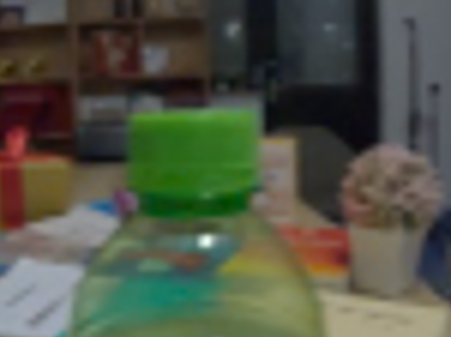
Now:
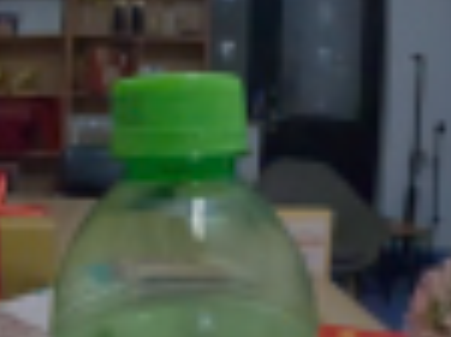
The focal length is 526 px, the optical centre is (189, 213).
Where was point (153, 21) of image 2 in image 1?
[152, 3]
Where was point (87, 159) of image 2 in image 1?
[98, 135]
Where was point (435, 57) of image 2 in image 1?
[426, 21]
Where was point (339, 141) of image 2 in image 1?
[338, 107]
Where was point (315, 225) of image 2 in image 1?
[280, 150]
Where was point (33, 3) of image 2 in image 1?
out of view
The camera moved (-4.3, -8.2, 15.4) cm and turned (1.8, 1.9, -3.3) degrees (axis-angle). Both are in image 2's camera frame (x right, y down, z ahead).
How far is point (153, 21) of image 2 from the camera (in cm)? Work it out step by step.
In image 1: (152, 3)
Lens distortion: too large to triangulate
Depth by eye ≈ 292.4 cm
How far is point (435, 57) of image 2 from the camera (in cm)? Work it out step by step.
In image 1: (426, 21)
Lens distortion: too large to triangulate
Depth by eye ≈ 330.4 cm
